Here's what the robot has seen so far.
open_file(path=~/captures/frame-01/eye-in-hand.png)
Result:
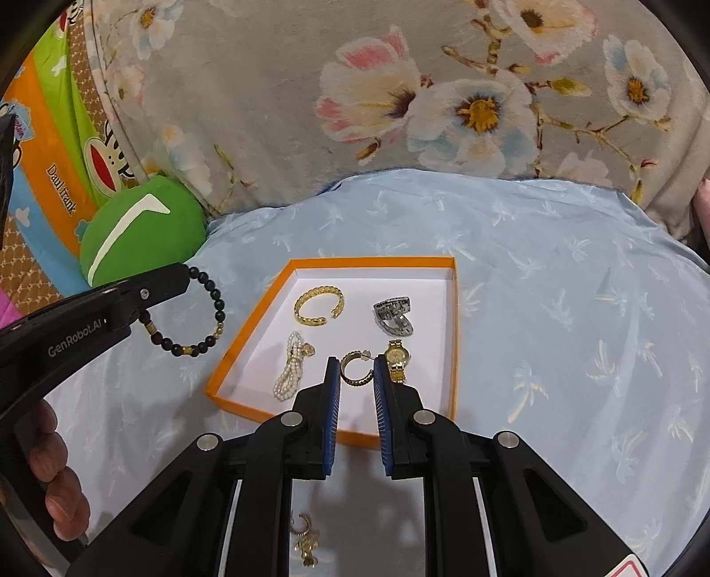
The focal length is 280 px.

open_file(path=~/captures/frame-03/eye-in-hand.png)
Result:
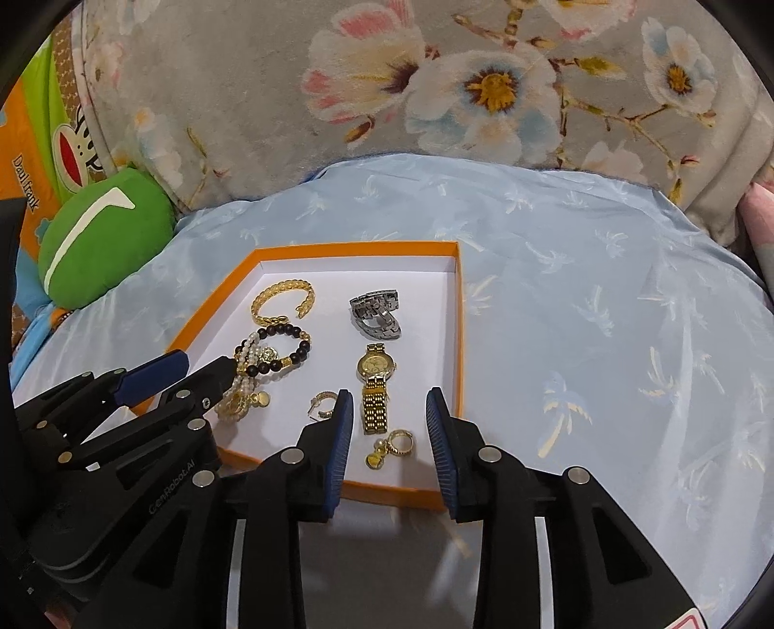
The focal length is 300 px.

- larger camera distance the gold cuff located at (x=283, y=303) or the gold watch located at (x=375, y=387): The gold cuff.
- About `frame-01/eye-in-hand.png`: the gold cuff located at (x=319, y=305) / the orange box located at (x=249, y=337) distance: 3.5 in.
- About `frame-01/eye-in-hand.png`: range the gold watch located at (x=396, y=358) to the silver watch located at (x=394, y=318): 1.9 in.
